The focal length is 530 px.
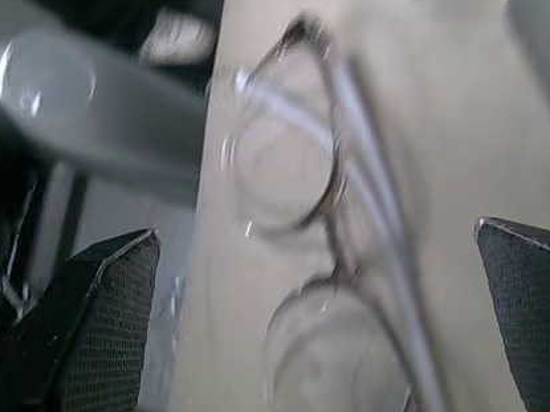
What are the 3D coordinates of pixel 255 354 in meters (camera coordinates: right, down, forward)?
(-0.005, 0.041, 0.144)

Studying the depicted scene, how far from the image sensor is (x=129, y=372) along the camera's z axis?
82 mm

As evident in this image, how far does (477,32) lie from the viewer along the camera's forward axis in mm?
151

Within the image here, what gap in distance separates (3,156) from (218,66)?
253 mm

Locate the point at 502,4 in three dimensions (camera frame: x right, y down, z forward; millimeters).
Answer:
(66, -58, 151)

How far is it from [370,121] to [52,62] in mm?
280

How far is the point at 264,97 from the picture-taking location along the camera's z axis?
166mm

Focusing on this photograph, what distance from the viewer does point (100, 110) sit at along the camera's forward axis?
38.2 cm

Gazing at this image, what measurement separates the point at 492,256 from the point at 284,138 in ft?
0.259

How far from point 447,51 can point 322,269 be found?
0.073 meters

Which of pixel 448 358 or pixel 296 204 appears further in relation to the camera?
pixel 296 204

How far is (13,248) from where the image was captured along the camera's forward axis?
1.268 ft

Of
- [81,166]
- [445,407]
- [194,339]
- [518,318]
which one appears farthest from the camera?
[81,166]

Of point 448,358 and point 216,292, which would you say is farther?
point 216,292

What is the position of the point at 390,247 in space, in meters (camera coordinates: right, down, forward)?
(0.031, 0.011, 0.141)

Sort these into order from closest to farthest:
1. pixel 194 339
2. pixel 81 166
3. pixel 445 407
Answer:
pixel 445 407 < pixel 194 339 < pixel 81 166

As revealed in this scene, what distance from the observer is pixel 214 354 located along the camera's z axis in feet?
0.486

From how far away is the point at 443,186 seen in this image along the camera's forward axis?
0.141 m

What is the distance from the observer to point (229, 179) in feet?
0.530

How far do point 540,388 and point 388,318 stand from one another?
58 mm

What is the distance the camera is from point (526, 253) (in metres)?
0.084

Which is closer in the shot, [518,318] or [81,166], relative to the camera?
[518,318]

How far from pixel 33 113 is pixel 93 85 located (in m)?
0.053
